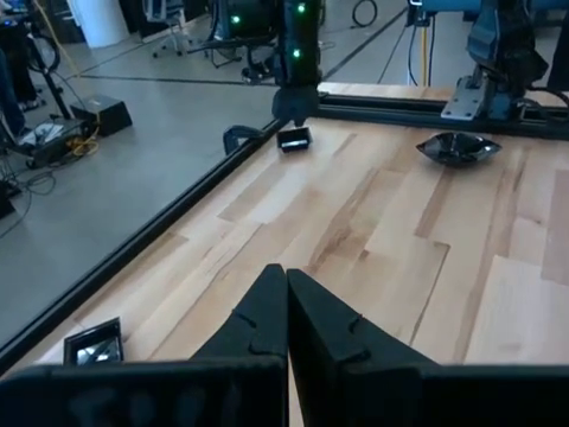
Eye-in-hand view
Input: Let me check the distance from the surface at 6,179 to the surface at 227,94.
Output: 1951 millimeters
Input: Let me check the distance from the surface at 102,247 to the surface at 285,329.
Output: 2124 millimeters
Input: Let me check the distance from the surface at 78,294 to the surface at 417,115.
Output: 601 millimeters
